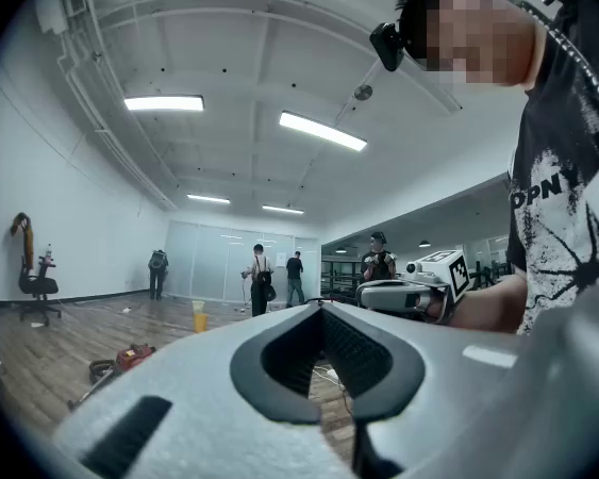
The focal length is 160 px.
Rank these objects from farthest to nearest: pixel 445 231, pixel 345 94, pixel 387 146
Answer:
pixel 445 231, pixel 387 146, pixel 345 94

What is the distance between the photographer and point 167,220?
459.8cm

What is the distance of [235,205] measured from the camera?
17.289ft

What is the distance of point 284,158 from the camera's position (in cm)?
370.6

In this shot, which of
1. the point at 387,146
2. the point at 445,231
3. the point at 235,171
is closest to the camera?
the point at 387,146

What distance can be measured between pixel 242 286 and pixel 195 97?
4980 mm

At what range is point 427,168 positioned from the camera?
216.7 centimetres

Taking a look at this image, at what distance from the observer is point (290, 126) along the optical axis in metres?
1.73

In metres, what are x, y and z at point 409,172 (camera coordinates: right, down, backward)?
(2.149, -1.299, -2.573)

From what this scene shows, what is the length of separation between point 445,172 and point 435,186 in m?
0.28

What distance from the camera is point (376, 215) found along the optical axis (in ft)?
11.74

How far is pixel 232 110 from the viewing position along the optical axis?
2.32 m

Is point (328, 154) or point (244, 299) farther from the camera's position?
point (244, 299)

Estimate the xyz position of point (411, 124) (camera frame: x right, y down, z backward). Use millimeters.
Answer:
(2011, -2104, -2082)

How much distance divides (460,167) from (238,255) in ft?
19.27

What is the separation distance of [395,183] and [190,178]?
18.390 ft

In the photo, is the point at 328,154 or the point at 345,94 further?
the point at 328,154

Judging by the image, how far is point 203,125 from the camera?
8.529 ft

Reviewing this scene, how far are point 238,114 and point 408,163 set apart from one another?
3.43m

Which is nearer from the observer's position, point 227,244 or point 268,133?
point 268,133

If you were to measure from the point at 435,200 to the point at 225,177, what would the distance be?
5.28m

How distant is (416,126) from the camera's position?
2.09 m

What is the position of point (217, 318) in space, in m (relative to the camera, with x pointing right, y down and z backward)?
(-1.896, 1.832, -3.364)
